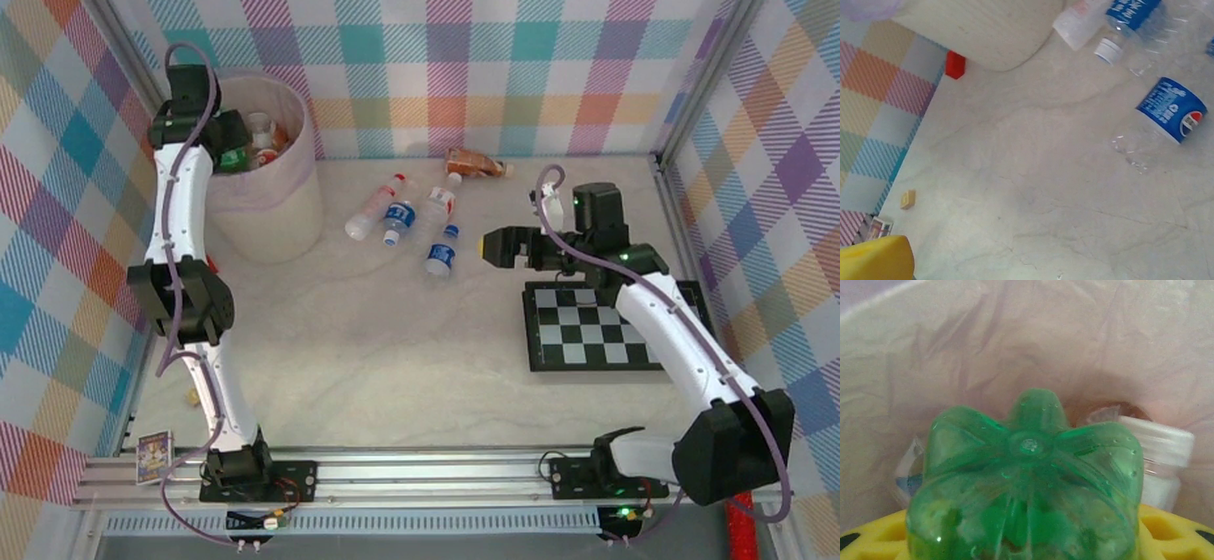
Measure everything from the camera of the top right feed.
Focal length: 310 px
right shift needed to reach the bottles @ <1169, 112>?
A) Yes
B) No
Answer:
A) Yes
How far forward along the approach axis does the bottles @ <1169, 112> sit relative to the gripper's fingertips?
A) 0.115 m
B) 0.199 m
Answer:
B) 0.199 m
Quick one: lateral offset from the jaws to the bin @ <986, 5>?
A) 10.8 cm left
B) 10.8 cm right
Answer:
A) 10.8 cm left
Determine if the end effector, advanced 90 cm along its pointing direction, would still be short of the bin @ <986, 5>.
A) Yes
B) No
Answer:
B) No
